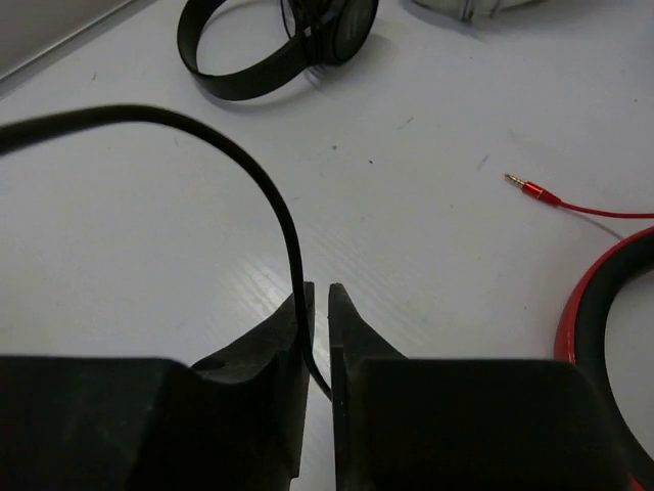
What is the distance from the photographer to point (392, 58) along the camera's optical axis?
335mm

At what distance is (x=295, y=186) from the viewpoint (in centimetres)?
28.4

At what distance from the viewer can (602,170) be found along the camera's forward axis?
266 mm

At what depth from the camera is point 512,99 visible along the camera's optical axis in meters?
0.302

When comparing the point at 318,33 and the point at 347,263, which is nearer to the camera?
the point at 347,263

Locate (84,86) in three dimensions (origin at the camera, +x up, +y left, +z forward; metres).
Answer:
(0.141, 0.228, 0.359)

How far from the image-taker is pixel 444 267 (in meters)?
0.246

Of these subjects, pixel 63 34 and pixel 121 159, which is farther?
pixel 63 34

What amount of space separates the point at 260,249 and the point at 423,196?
0.115 metres

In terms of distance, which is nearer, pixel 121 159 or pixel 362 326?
pixel 362 326

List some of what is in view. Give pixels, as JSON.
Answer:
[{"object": "thin dark cable", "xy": [254, 173]}]

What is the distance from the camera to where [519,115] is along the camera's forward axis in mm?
294

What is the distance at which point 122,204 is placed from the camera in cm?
29.3

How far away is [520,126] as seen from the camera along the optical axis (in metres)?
0.290

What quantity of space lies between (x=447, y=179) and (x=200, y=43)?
0.862 feet

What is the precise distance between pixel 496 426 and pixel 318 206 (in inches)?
9.81

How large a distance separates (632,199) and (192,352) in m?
0.291

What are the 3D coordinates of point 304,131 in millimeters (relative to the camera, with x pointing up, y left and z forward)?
(85, 25, 307)
